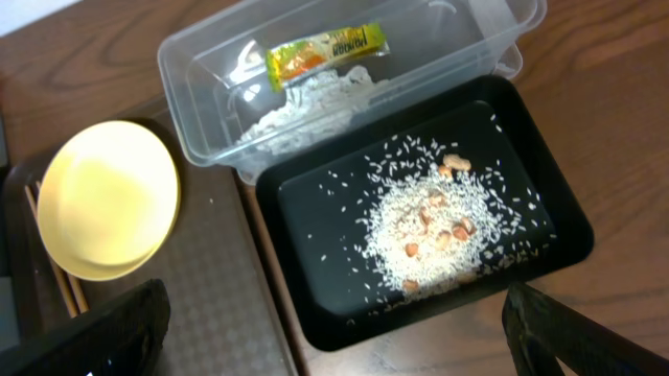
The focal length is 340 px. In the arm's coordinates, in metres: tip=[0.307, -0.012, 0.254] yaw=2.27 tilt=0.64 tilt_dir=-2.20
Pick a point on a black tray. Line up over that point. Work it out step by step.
Black tray: at (312, 230)
Where the gripper would land: (376, 267)
Gap right in the image: about -0.069 m
Gap up in the image: about 0.038 m
Image right, in the arm's axes = (cos(yaw), sin(yaw)) = (cos(2.27), sin(2.27)) = (-0.644, 0.765)
Image up, in the arm's axes = (-sin(yaw), cos(yaw)) = (-0.765, -0.644)
Move = gap right * image right + gap up * image up = -0.069 * (-0.644, 0.765) + 0.038 * (-0.765, -0.644) = (0.015, -0.077) m
New position = tip + move = (0.307, -0.012) + (0.015, -0.077) = (0.322, -0.089) m
Distance to move = sqrt(0.015^2 + (-0.077)^2) = 0.078 m
Lined up already (within 0.02 m)? 0.078 >= 0.02, so no
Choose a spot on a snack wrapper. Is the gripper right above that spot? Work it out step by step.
Snack wrapper: at (317, 52)
Where the gripper would land: (376, 267)
Gap right in the image: about -0.059 m
Gap up in the image: about 0.227 m
Image right, in the arm's axes = (cos(yaw), sin(yaw)) = (cos(2.27), sin(2.27)) = (-0.644, 0.765)
Image up, in the arm's axes = (-sin(yaw), cos(yaw)) = (-0.765, -0.644)
Move = gap right * image right + gap up * image up = -0.059 * (-0.644, 0.765) + 0.227 * (-0.765, -0.644) = (-0.136, -0.191) m
New position = tip + move = (0.307, -0.012) + (-0.136, -0.191) = (0.171, -0.203) m
Distance to move = sqrt((-0.136)^2 + (-0.191)^2) = 0.234 m
Lined up (within 0.02 m)? 0.234 >= 0.02, so no
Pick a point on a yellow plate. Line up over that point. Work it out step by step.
Yellow plate: at (108, 204)
Where the gripper would land: (376, 267)
Gap right in the image: about -0.324 m
Gap up in the image: about 0.069 m
Image right, in the arm's axes = (cos(yaw), sin(yaw)) = (cos(2.27), sin(2.27)) = (-0.644, 0.765)
Image up, in the arm's axes = (-sin(yaw), cos(yaw)) = (-0.765, -0.644)
Move = gap right * image right + gap up * image up = -0.324 * (-0.644, 0.765) + 0.069 * (-0.765, -0.644) = (0.156, -0.292) m
New position = tip + move = (0.307, -0.012) + (0.156, -0.292) = (0.463, -0.304) m
Distance to move = sqrt(0.156^2 + (-0.292)^2) = 0.331 m
Lined up already (within 0.02 m)? 0.331 >= 0.02, so no
